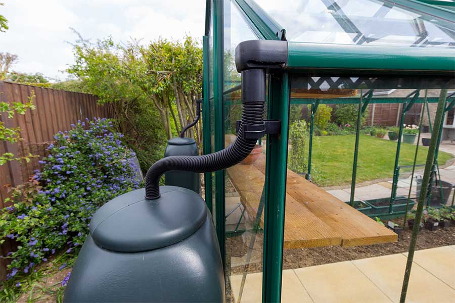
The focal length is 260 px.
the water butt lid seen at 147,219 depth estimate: 67.8 centimetres
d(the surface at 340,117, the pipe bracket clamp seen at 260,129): 34.1 centimetres
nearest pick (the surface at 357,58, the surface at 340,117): The surface at 357,58
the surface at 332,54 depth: 54.3 centimetres
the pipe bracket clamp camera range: 58.4 centimetres
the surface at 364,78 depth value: 60.0 centimetres
